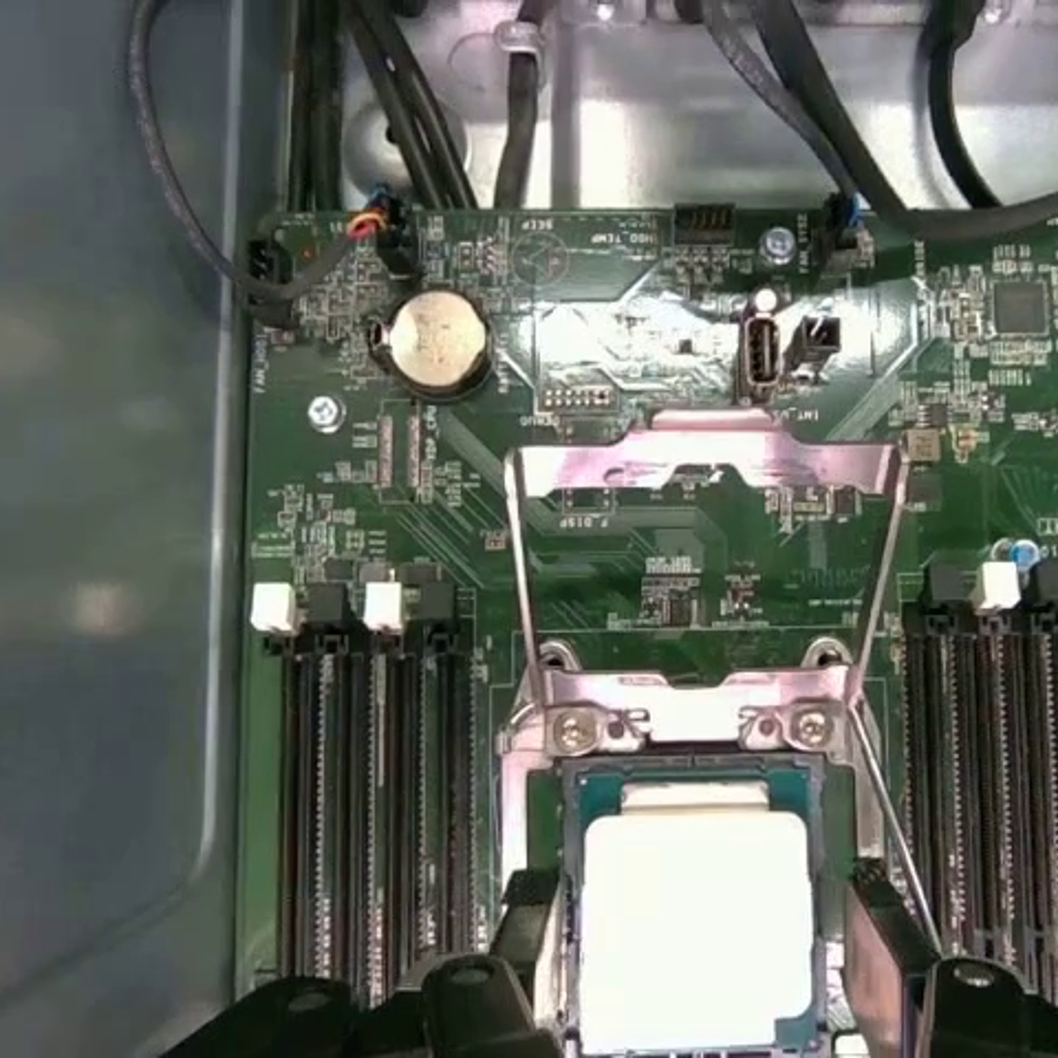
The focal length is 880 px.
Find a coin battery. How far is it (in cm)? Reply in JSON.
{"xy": [437, 340], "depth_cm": 17.6}
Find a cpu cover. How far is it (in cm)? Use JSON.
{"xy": [704, 448], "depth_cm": 18.1}
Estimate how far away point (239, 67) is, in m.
0.181
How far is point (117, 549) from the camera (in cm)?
13.9
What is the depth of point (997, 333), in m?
0.186
